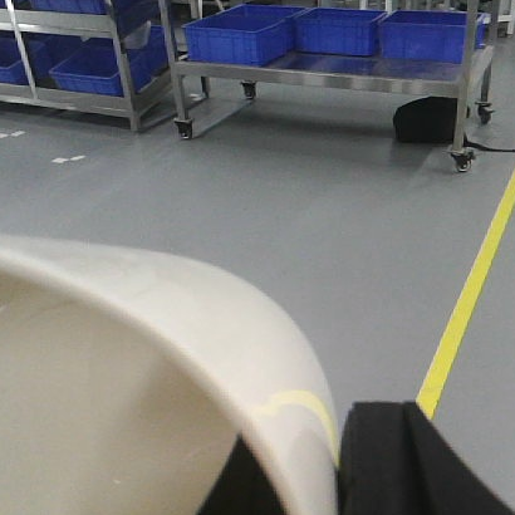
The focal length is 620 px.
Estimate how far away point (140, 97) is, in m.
3.132
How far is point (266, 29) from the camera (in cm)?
280.6
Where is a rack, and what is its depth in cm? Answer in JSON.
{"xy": [132, 104], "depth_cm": 308.6}
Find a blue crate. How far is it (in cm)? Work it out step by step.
Pixel: (324, 29)
Opposite edges: (295, 29), (378, 33)
Apparent size = √((378 - 295)² + (33 - 29)²) = 83 px
True size ≈ 40.5 cm
Depth = focal length · true size / apparent size = 620 · 40.5 / 83 = 302.5 cm
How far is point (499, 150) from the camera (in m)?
2.810
